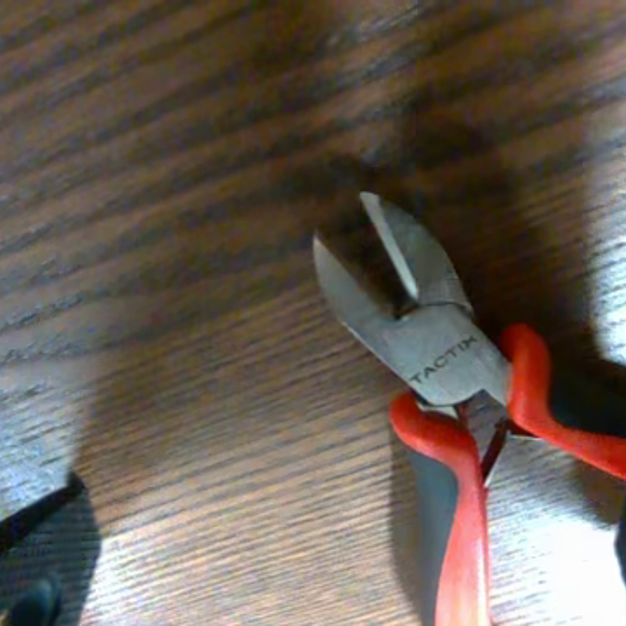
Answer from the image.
From the end effector fingertips to the red-handled cutters it is 4 cm.
